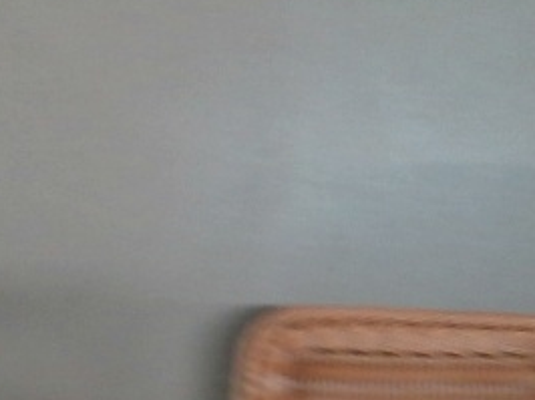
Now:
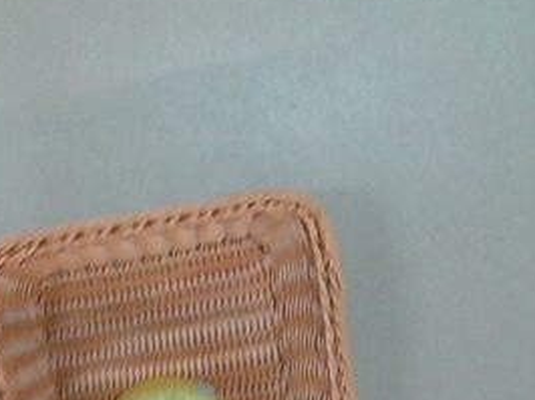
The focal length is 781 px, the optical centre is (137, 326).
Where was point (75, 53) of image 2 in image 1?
[394, 119]
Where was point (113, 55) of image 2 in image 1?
[434, 130]
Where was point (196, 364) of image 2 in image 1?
out of view
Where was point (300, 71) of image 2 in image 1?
out of view
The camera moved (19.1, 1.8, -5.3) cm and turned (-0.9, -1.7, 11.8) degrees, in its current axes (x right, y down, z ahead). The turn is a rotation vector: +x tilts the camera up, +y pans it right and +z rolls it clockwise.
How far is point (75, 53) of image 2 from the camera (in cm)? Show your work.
Same point in image 1: (394, 119)
Lens distortion: small
Without the rotation = (394, 119) rotated by (0.9, 1.7, -11.8) degrees = (371, 52)
Parallax in x = 371 − 75 = 296 px
Pixels from centre = 371 − 137 = 234 px
Depth = (focal length × move right − pixels from centre × move ahead) / parallax = (781 × 19.1 − 234 × (-5.3)) / 296 = (14917.1 − (-1240.2)) / 296 = 16157.3 / 296 = 54.6 cm
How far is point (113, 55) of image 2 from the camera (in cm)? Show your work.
Same point in image 1: (434, 130)
Lens distortion: small
Without the rotation = (434, 130) rotated by (0.9, 1.7, -11.8) degrees = (414, 55)
Parallax in x = 414 − 113 = 301 px
Pixels from centre = 414 − 137 = 277 px
Depth = (focal length × move right − pixels from centre × move ahead) / parallax = (781 × 19.1 − 277 × (-5.3)) / 301 = (14917.1 − (-1468.1)) / 301 = 16385.2 / 301 = 54.4 cm
